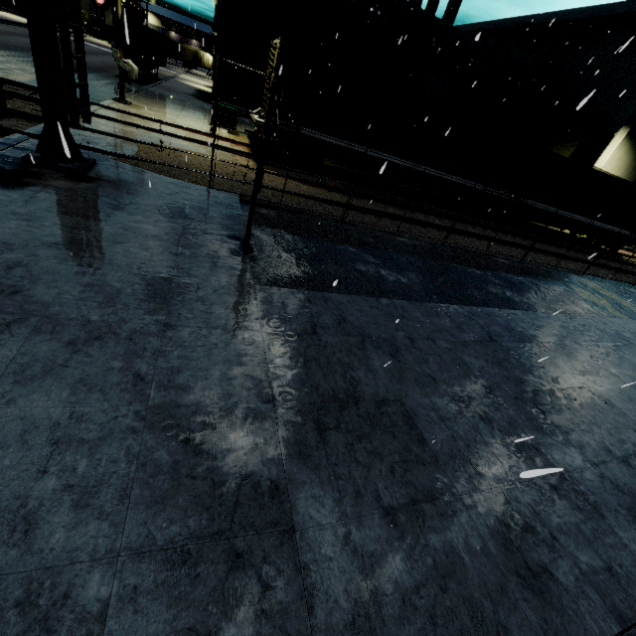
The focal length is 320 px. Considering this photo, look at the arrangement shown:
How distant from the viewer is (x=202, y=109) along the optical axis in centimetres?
2102

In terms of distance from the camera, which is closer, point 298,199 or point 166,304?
point 166,304

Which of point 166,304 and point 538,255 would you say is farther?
point 538,255

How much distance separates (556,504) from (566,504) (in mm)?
166

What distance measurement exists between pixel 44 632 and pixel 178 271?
13.8 feet

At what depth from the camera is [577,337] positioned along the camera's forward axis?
786 cm

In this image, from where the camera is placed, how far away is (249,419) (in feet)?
10.8

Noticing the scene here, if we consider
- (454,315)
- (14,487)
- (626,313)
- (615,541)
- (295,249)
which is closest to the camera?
(14,487)

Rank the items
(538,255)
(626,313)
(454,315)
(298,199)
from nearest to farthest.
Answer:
(454,315) < (298,199) < (626,313) < (538,255)

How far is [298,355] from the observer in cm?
432

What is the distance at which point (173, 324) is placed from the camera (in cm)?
410

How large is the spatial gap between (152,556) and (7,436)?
1.54 m

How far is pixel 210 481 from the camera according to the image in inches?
107

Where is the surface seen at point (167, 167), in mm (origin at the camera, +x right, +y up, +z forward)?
(-4235, 4235, 8945)

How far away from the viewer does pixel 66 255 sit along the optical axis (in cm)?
459

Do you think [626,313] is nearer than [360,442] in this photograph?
No

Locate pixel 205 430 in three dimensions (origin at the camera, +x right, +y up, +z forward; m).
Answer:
(-1.09, -1.09, 3.06)

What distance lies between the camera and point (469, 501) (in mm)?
3277

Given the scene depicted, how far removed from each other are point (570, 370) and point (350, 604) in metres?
6.34

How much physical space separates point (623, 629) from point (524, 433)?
1.98m

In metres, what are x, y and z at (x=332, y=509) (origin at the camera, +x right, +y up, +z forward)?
(0.13, -1.69, 2.81)

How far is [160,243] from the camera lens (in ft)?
18.5

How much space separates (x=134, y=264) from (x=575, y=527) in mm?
6542
